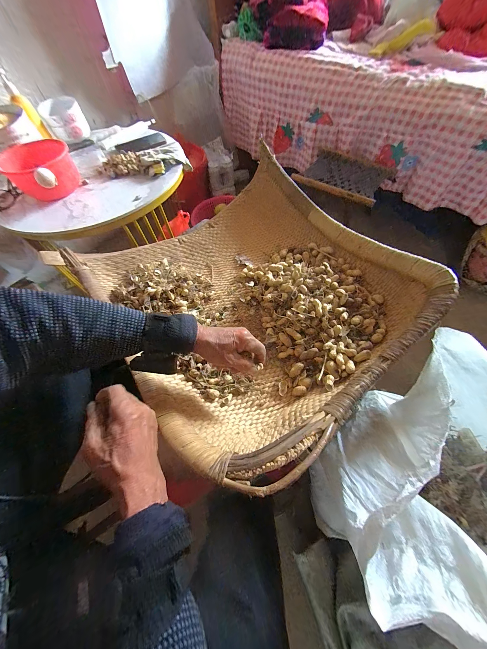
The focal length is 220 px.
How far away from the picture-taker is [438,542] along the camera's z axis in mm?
233

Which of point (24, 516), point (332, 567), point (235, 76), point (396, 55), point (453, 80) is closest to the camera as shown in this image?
point (24, 516)

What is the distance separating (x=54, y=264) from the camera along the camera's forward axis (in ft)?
1.753

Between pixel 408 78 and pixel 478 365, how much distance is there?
105.7 cm

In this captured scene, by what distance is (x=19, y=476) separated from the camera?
380mm

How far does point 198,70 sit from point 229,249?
0.923 m

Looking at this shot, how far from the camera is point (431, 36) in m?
0.843

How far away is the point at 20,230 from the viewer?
573 mm

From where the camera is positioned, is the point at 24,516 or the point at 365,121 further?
the point at 365,121

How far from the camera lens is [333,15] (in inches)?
42.06

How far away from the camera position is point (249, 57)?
0.955 metres

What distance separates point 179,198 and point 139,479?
1.237 meters

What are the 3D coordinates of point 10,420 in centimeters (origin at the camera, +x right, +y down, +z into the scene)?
(-40.9, 16.9, 38.7)

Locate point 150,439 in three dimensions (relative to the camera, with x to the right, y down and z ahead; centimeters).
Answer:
(-12.0, 14.8, 28.5)

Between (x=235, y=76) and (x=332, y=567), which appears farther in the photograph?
(x=235, y=76)

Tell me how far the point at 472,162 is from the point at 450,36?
0.600 m

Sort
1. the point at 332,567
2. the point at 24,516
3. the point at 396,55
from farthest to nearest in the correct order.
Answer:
the point at 396,55, the point at 332,567, the point at 24,516

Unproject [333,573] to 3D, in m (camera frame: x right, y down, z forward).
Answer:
(0.207, 0.574, 0.508)

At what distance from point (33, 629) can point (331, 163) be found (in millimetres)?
1262

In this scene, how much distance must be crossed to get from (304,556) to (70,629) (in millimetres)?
499

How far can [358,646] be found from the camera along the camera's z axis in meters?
0.438

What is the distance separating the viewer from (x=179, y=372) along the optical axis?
0.463m
